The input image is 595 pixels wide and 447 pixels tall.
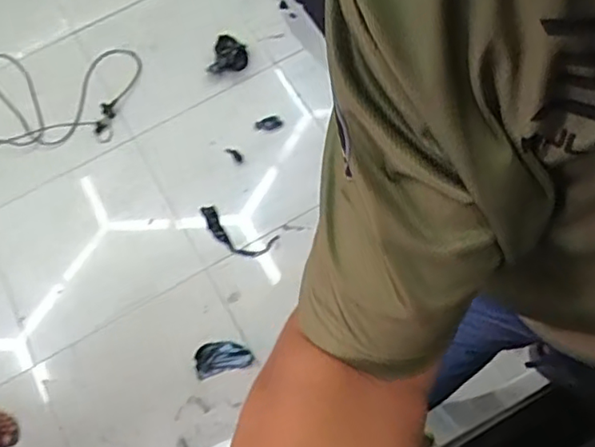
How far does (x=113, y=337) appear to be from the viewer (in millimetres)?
1953

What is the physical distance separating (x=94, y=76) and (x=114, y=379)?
1248 millimetres

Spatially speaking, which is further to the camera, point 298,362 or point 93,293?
point 93,293

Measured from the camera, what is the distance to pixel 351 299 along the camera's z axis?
0.954 ft

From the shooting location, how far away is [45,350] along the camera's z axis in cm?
195.2

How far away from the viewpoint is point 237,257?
200.3cm

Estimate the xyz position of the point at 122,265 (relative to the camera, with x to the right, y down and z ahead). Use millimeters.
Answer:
(-608, 145, 2148)

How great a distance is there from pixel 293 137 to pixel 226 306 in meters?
0.637

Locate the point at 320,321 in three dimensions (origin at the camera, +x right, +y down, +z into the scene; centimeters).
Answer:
(1.2, 5.0, 31.5)

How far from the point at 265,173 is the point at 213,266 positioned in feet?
1.263

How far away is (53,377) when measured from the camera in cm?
190.5

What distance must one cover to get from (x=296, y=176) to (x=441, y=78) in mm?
1800

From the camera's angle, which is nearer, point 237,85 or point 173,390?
point 173,390

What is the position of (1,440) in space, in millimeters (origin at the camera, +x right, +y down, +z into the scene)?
(-870, 638, 1816)

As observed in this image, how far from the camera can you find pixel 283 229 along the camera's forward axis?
203.6 centimetres

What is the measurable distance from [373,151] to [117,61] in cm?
239.1

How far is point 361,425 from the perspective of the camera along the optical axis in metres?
0.300

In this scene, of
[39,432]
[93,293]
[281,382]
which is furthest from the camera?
[93,293]

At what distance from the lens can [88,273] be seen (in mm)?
2109

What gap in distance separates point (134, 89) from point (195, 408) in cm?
119.5

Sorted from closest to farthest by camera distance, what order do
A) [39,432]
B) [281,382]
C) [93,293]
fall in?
[281,382] < [39,432] < [93,293]

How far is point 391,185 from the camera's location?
0.841 ft

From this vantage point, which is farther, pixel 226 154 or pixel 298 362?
pixel 226 154
